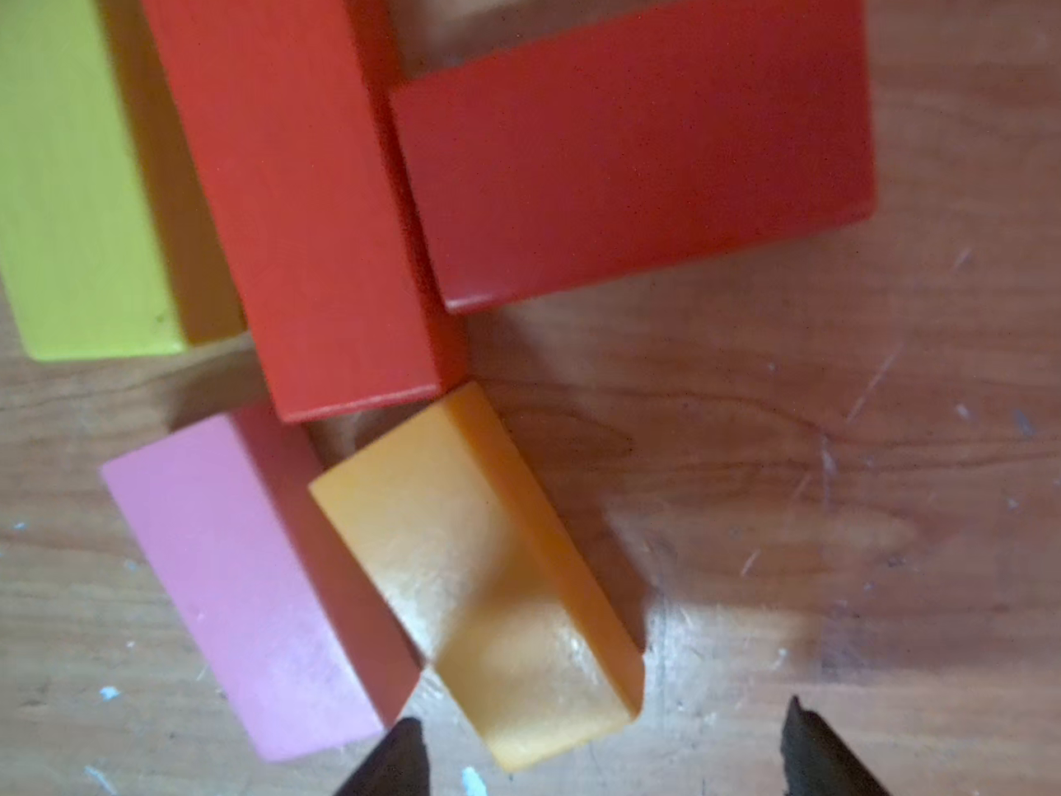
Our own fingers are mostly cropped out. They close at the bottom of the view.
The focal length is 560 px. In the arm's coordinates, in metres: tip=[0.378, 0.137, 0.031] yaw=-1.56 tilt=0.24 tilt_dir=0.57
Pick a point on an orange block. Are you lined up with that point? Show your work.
Orange block: at (269, 21)
Where the gripper would land: (616, 726)
Offset right in the image ≈ -0.051 m
Offset up in the image ≈ 0.106 m
Image right, in the arm's axes = (cos(yaw), sin(yaw)) = (cos(-1.56), sin(-1.56)) = (0.011, -1.000)
Image up, in the arm's axes = (-sin(yaw), cos(yaw)) = (1.000, 0.011)
Move = offset right × image right + offset up × image up = -0.051 × (0.011, -1.000) + 0.106 × (1.000, 0.011) = (0.105, 0.052) m
Target = tip + move = (0.378, 0.137) + (0.105, 0.052) = (0.483, 0.189) m
Distance to move = √(0.105² + 0.052²) = 0.117 m
Lined up (within 0.02 m)? 0.117 ≥ 0.02, so no
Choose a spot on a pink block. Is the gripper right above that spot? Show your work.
Pink block: at (291, 625)
Where the gripper would land: (616, 726)
Offset right in the image ≈ -0.063 m
Offset up in the image ≈ 0.013 m
Image right, in the arm's axes = (cos(yaw), sin(yaw)) = (cos(-1.56), sin(-1.56)) = (0.011, -1.000)
Image up, in the arm's axes = (-sin(yaw), cos(yaw)) = (1.000, 0.011)
Move = offset right × image right + offset up × image up = -0.063 × (0.011, -1.000) + 0.013 × (1.000, 0.011) = (0.012, 0.063) m
Target = tip + move = (0.378, 0.137) + (0.012, 0.063) = (0.390, 0.200) m
Distance to move = √(0.012² + 0.063²) = 0.064 m
Lined up (within 0.02 m)? 0.064 ≥ 0.02, so no
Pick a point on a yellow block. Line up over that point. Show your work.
Yellow block: at (44, 65)
Where the gripper would land: (616, 726)
Offset right in the image ≈ -0.088 m
Offset up in the image ≈ 0.101 m
Image right, in the arm's axes = (cos(yaw), sin(yaw)) = (cos(-1.56), sin(-1.56)) = (0.011, -1.000)
Image up, in the arm's axes = (-sin(yaw), cos(yaw)) = (1.000, 0.011)
Move = offset right × image right + offset up × image up = -0.088 × (0.011, -1.000) + 0.101 × (1.000, 0.011) = (0.100, 0.089) m
Target = tip + move = (0.378, 0.137) + (0.100, 0.089) = (0.478, 0.226) m
Distance to move = √(0.100² + 0.089²) = 0.134 m
Already lined up (within 0.02 m)? 0.134 ≥ 0.02, so no
